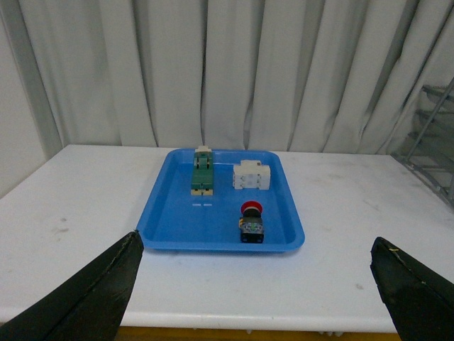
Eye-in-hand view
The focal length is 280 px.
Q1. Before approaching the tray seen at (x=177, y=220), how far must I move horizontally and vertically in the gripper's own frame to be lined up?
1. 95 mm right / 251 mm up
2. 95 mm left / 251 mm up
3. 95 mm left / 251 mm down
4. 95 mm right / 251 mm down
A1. 3. 95 mm left / 251 mm down

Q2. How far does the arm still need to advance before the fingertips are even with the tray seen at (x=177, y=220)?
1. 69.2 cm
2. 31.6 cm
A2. 2. 31.6 cm

